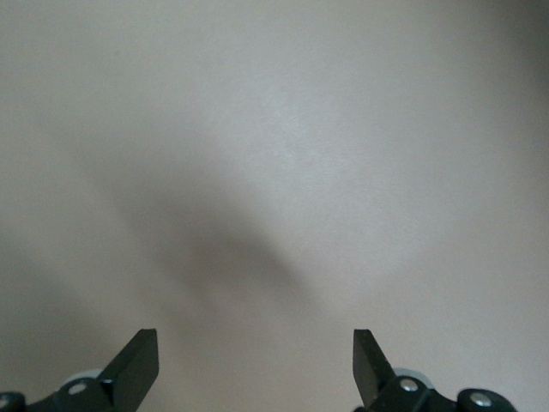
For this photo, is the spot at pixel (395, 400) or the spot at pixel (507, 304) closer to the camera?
the spot at pixel (395, 400)
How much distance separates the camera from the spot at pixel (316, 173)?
12.3 in
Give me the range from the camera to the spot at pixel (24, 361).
12.5 in
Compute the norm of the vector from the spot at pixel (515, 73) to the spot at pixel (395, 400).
13.4 in
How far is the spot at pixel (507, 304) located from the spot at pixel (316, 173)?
9.3 in
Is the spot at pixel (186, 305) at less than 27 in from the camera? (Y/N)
Y
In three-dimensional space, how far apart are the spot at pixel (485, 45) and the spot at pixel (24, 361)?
20.8 in
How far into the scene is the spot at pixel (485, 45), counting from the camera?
12.0 in
